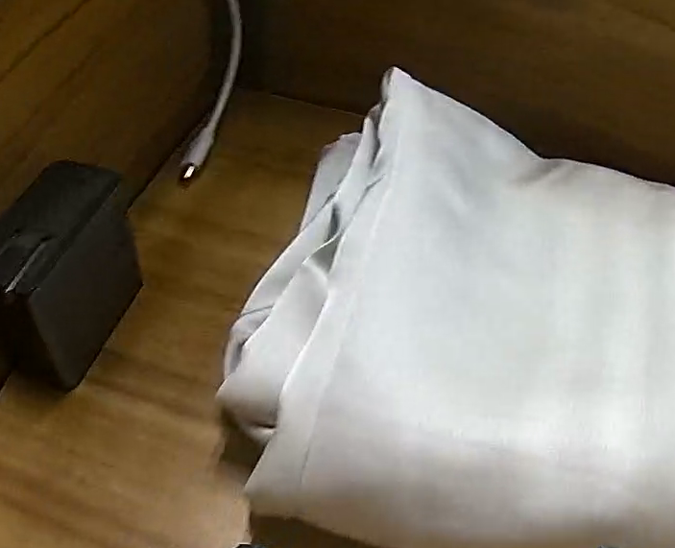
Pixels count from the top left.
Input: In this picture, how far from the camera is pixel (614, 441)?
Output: 17.5cm.
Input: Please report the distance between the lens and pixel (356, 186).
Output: 23.6cm.
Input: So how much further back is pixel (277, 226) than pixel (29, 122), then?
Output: 7.2cm.
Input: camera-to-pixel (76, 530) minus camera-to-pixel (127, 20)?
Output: -5.6cm.
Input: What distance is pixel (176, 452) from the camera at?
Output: 22.7cm.
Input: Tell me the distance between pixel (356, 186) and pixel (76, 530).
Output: 14.0cm.
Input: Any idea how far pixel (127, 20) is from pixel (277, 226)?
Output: 10.5cm.
